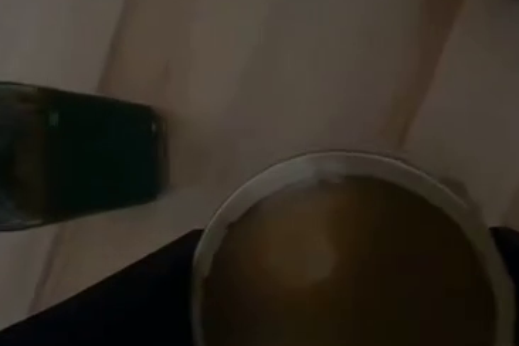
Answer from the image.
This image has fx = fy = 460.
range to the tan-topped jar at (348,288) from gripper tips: 1.9 cm
